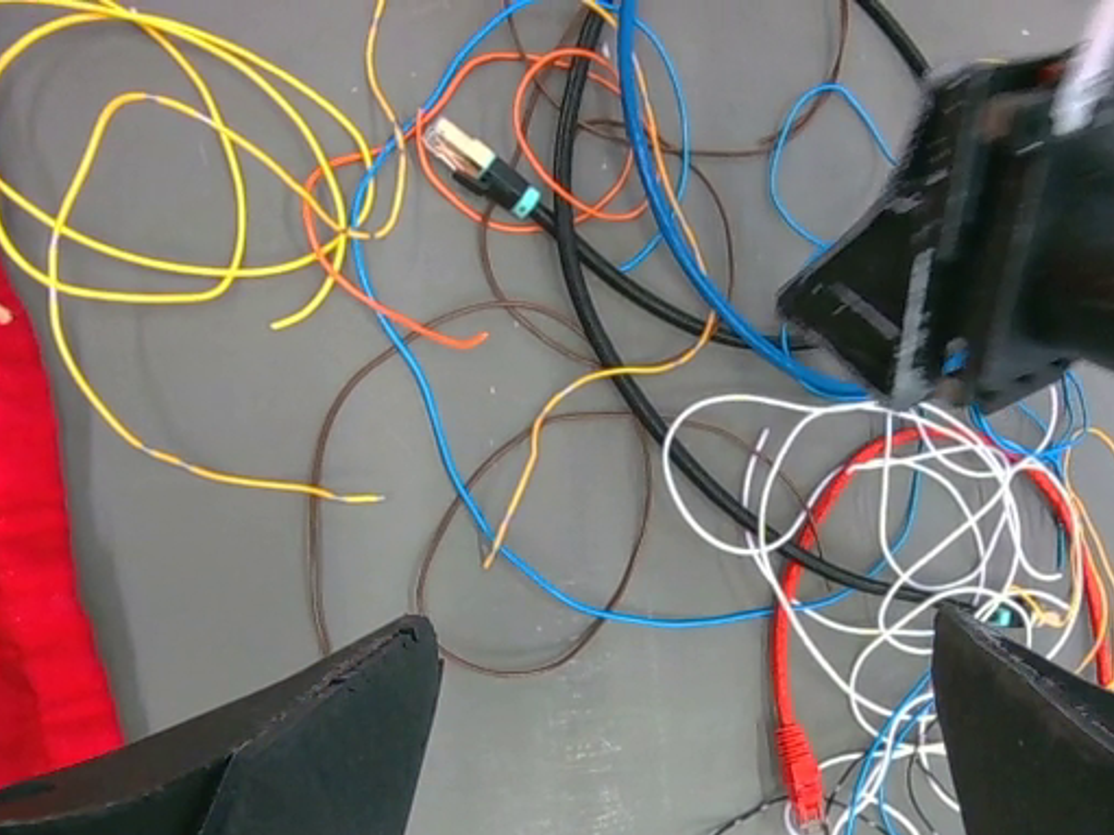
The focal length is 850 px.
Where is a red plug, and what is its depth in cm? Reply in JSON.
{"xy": [792, 746], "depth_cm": 33.5}
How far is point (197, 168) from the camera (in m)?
0.272
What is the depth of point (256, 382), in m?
0.273
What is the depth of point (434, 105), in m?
0.312
